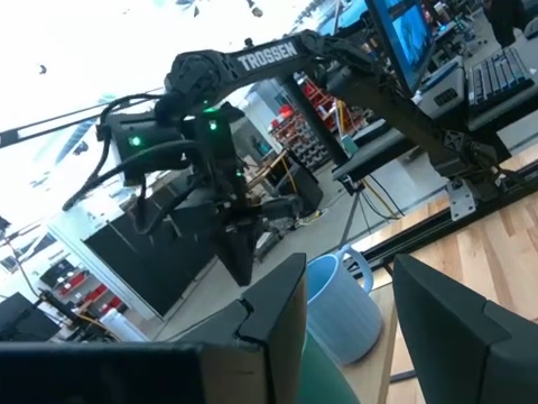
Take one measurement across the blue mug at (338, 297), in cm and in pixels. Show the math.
Real span ≈ 11.1 cm
Edge pixels: (329, 255), (352, 361)
Span in pixels = √((352 - 329)² + (361 - 255)²) = 108 px
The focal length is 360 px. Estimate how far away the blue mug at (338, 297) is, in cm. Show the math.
Depth = focal length · real span / span in pixels = 360 · 11.1 / 108 = 37.0 cm
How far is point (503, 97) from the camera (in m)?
0.929
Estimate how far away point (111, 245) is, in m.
4.745
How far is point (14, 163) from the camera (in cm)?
377.5
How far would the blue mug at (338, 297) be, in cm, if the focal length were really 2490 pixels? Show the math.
Depth = focal length · real span / span in pixels = 2490 · 11.1 / 108 = 255.9 cm
